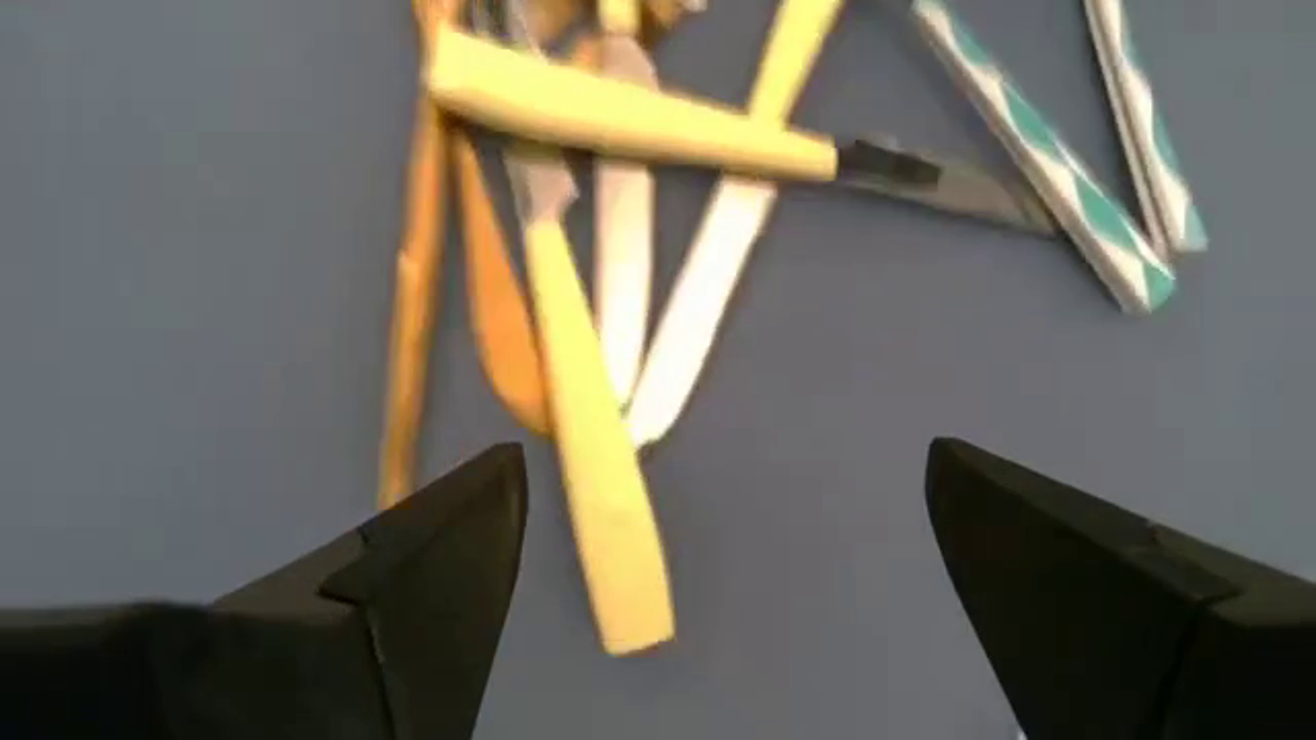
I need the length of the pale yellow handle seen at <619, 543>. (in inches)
around 4.3 inches

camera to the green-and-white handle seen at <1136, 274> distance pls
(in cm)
around 20.3 centimeters

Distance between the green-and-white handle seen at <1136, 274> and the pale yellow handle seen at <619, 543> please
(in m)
around 0.178 meters

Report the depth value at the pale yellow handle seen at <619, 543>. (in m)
around 0.160 meters

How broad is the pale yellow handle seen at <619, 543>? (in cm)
around 1.6 centimeters

